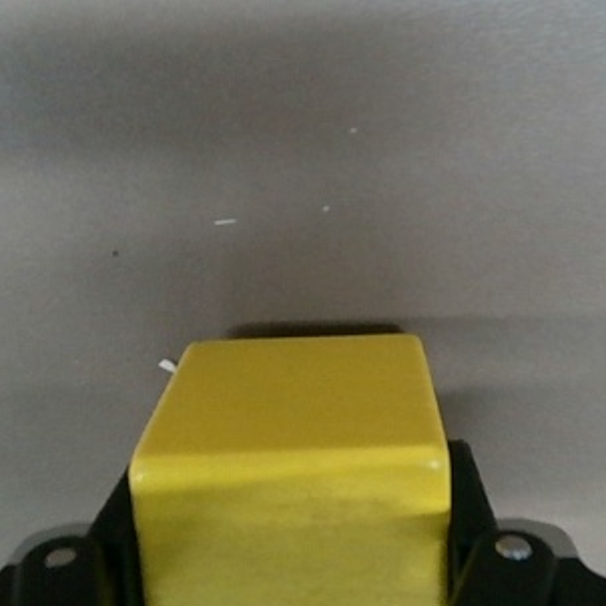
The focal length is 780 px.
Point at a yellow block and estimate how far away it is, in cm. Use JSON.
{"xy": [291, 468], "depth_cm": 12.4}
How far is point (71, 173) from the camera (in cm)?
16.6
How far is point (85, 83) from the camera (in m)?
0.162
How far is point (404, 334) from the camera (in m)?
0.166
